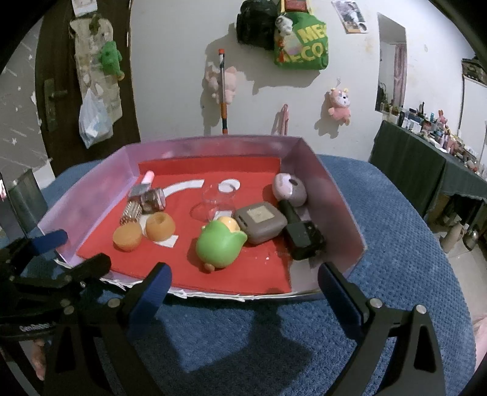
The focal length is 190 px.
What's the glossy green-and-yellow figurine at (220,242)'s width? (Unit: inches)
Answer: 1.7 in
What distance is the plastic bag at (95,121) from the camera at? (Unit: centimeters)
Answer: 60.7 cm
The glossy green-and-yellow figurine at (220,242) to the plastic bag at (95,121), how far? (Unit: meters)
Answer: 0.950 m
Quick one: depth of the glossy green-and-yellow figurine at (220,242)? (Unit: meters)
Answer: 0.155 m
